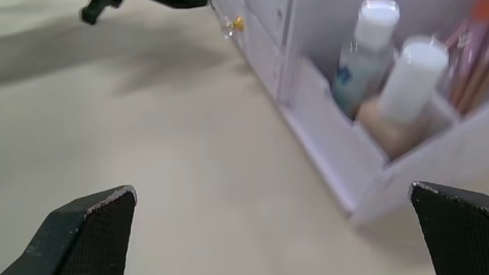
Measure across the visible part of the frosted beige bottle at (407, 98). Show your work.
True size ≈ 6.6 cm
Edge pixels: (377, 142), (444, 48)
Size in the image = √((444 - 377)² + (142 - 48)²) = 115 px
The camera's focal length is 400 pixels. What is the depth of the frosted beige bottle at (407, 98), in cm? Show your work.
Depth = focal length · true size / size in the image = 400 · 6.6 / 115 = 23.0 cm
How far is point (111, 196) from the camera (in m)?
0.091
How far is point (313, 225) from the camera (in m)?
0.290
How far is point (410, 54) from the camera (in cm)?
21.4
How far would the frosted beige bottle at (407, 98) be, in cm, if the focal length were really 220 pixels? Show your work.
Depth = focal length · true size / size in the image = 220 · 6.6 / 115 = 12.6 cm
